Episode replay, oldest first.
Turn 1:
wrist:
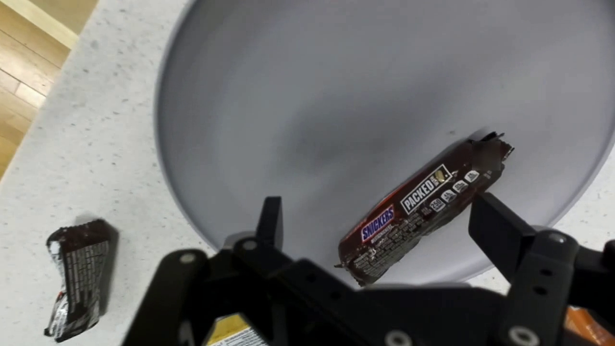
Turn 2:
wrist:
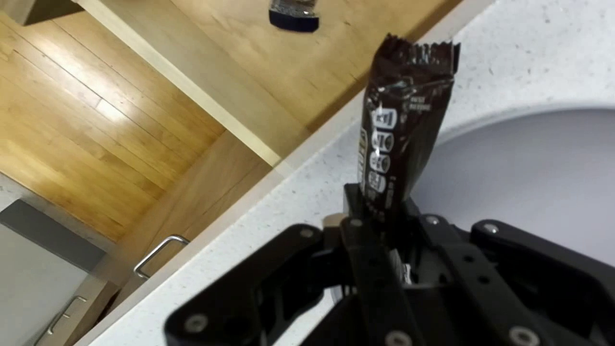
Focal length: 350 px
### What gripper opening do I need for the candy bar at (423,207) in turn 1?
35 mm.

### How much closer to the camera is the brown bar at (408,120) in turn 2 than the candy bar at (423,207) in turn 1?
101 mm.

